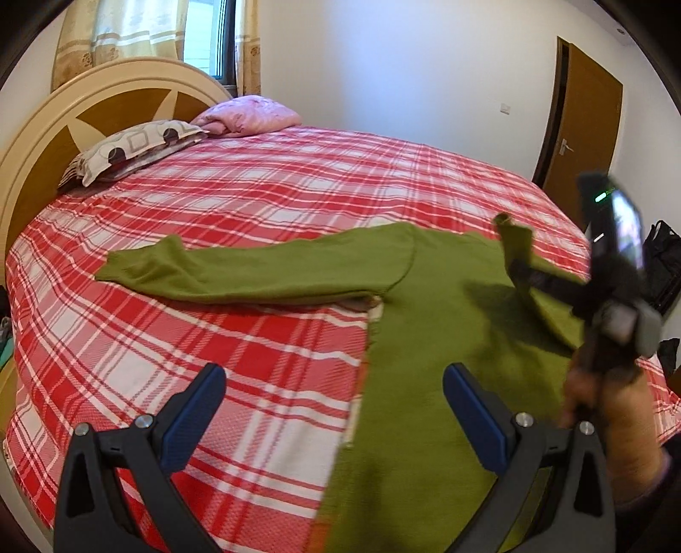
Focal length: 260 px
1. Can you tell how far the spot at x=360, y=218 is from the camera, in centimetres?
41.4 cm
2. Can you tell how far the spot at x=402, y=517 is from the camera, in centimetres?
11.9 cm
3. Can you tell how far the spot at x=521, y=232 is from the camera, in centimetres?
20.8 cm
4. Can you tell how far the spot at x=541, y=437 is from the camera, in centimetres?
5.5 cm
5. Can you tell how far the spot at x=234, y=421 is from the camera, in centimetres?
16.0 cm
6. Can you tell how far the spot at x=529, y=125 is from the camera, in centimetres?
138.3 cm
